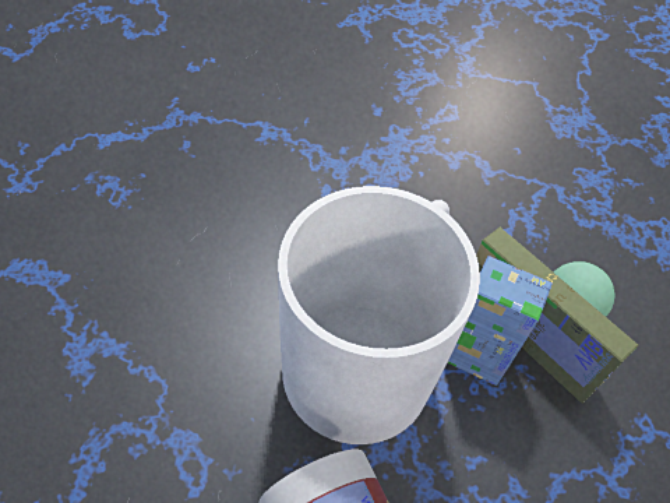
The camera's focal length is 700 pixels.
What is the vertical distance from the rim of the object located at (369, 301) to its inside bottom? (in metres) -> 0.11 metres
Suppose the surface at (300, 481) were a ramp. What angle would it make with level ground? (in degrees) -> 19 deg
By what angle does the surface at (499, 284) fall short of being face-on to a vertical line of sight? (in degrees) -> 0 deg
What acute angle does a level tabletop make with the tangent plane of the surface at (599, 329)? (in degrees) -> 1 deg
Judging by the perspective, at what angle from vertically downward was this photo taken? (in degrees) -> 34 deg
